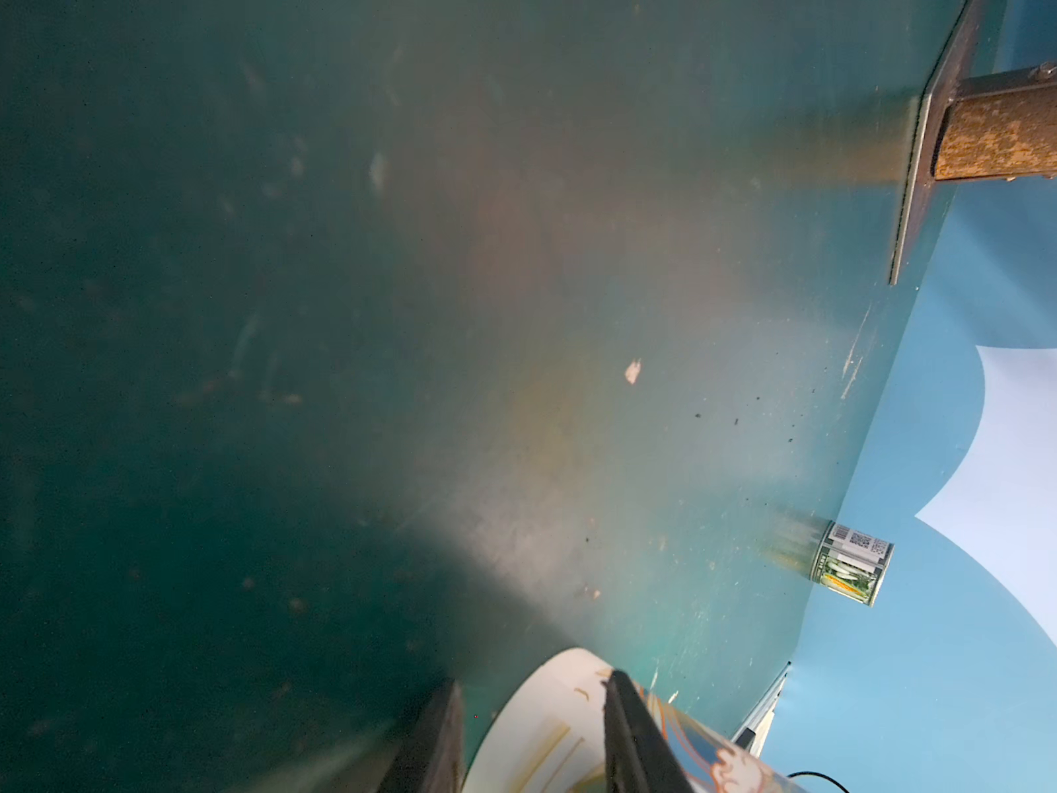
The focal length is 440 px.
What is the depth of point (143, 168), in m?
0.04
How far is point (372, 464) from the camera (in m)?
0.06
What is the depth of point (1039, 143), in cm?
26.4
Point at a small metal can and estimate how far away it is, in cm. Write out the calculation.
Position in the image: (851, 560)
Opposite edges: (839, 593), (862, 533)
Apparent size = √((862 − 839)² + (593 − 533)²) = 64 px
Physical size ≈ 6.5 cm
Depth = focal length × physical size ÷ apparent size = 440 × 6.5 ÷ 64 = 44.7 cm
